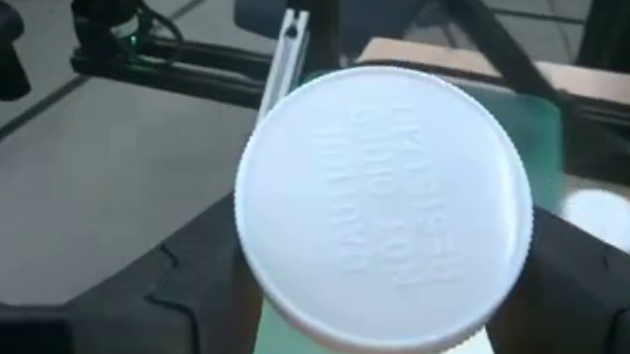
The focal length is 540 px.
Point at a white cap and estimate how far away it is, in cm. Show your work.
Location: (383, 211)
Edge pixels: (236, 211), (529, 211)
Span in the image = 529 - 236 = 293 px
Real span: about 4.2 cm
Distance from the camera = focal length * real span / span in the image = 540 * 4.2 / 293 = 7.7 cm
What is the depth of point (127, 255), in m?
1.354
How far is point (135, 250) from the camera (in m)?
1.368
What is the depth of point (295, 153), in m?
0.081
